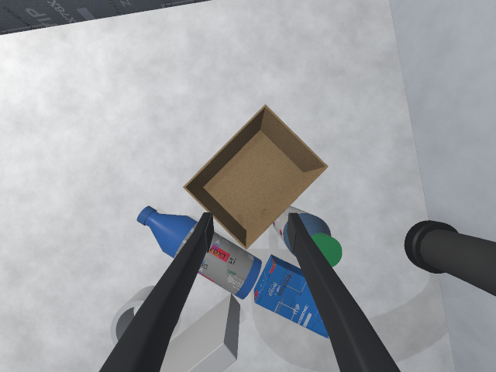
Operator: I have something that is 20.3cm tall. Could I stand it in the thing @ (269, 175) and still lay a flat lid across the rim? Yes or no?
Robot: no
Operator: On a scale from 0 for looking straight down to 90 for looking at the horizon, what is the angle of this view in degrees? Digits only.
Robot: 1
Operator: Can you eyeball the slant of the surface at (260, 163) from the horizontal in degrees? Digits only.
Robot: 0
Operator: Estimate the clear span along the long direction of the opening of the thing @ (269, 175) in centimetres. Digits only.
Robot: 14.8
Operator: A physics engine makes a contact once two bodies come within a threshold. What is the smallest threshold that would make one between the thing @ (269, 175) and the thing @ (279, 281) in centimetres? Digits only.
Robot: 6.0
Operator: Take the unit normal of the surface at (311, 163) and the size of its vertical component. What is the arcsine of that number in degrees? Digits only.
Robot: 0
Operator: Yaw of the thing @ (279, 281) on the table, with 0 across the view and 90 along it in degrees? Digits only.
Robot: 26
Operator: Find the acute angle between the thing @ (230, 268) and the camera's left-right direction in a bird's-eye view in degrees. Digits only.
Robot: 31
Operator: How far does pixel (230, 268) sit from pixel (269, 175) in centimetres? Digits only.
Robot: 16.9
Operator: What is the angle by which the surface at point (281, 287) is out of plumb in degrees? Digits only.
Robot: 90
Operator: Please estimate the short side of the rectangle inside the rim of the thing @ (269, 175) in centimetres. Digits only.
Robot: 11.1
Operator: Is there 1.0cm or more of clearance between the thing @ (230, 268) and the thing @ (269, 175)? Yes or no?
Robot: yes
